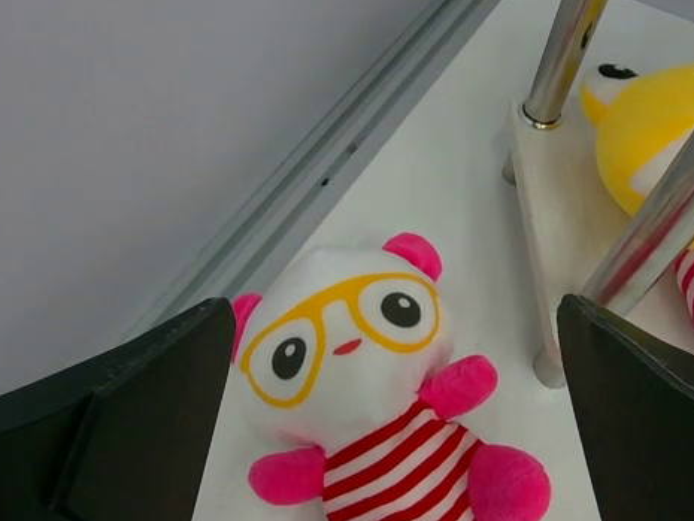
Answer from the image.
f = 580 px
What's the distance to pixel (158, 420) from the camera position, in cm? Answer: Approximately 10.8 centimetres.
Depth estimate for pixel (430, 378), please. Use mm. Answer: It's 292 millimetres away.
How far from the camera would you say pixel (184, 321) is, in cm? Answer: It's roughly 12.6 centimetres from the lens.
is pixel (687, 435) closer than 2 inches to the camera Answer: no
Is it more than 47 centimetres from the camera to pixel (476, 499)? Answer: no
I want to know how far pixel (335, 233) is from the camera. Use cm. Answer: It's about 41.7 centimetres away.
